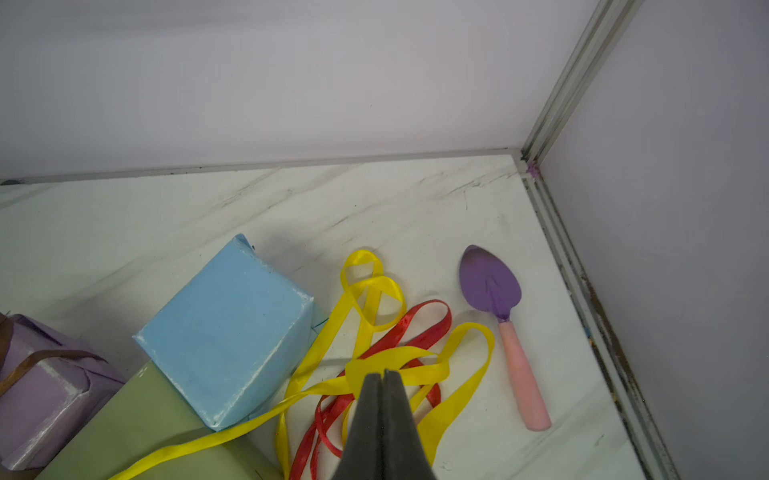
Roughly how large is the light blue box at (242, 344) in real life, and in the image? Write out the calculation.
Actual span ~ 14.1 cm
Edges: (184, 286), (281, 383)
Apparent span = sqrt((281 - 184)**2 + (383 - 286)**2) = 137 px
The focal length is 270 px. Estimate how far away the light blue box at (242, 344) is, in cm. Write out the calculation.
Depth = focal length * actual span / apparent span = 270 * 14.1 / 137 = 27.8 cm
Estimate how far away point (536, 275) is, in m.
0.376
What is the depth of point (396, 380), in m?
0.087
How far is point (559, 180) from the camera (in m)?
0.468
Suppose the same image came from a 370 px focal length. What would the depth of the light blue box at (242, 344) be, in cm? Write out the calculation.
Depth = focal length * actual span / apparent span = 370 * 14.1 / 137 = 38.1 cm
